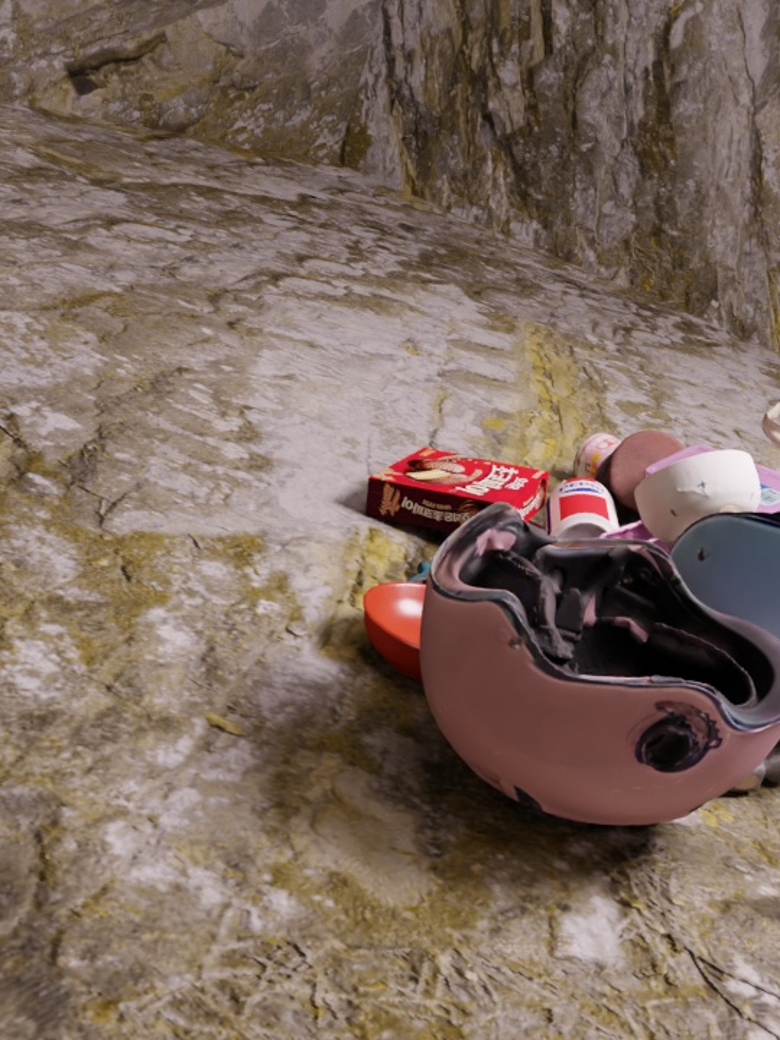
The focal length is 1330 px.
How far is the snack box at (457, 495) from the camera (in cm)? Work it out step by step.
Endpoints: (368, 478), (541, 510)
Physical size ≈ 16.8 cm
Size in the image = √((541 - 368)² + (510 - 478)²) = 176 px
Distance from the camera = focal length × physical size / size in the image = 1330 × 16.8 / 176 = 127.0 cm
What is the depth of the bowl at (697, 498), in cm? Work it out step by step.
Endpoints: (637, 511), (755, 466)
Physical size ≈ 10.5 cm
Size in the image = √((755 - 637)² + (511 - 466)²) = 126 px
Distance from the camera = focal length × physical size / size in the image = 1330 × 10.5 / 126 = 110.8 cm
